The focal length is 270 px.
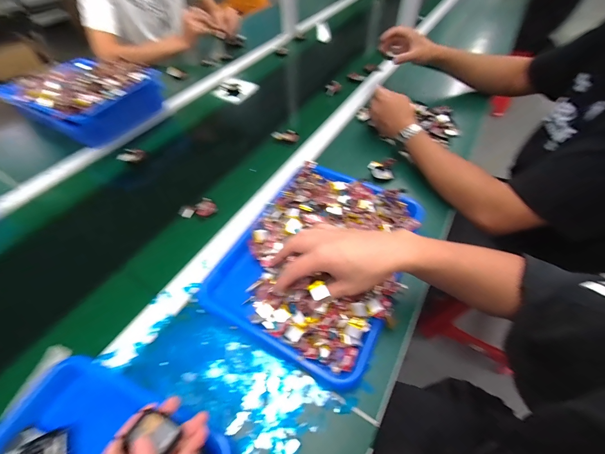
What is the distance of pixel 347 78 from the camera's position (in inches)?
31.03

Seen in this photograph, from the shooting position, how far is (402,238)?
0.311m

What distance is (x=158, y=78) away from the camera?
0.678 metres

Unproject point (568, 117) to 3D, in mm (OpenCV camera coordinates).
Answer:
(530, -219, 541)

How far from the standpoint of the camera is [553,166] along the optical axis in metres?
0.422

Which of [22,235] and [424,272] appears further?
[22,235]

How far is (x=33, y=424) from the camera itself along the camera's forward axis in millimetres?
301

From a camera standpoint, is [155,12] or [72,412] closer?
[72,412]

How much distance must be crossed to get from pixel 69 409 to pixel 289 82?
1.216 metres

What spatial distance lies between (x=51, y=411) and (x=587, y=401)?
20.53 inches

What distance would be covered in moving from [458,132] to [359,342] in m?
0.535

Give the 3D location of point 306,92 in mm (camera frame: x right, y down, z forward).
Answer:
(17, -611, 1230)

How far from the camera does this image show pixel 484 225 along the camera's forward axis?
1.526 ft

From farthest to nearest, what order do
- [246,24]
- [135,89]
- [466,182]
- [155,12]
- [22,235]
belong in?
[246,24] > [155,12] > [135,89] > [22,235] > [466,182]

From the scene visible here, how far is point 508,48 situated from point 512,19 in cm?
15.1

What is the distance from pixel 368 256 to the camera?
0.297 meters

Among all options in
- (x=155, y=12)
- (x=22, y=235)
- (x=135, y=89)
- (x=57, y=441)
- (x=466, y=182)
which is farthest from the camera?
(x=155, y=12)

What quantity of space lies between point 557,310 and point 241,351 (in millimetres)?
357

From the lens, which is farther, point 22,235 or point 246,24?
point 246,24

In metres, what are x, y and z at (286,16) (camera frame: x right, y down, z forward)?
(-0.057, -0.752, 0.968)

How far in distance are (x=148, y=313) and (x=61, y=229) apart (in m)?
0.323

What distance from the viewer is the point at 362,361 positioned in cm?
33.0

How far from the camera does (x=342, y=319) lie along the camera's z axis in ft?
1.181
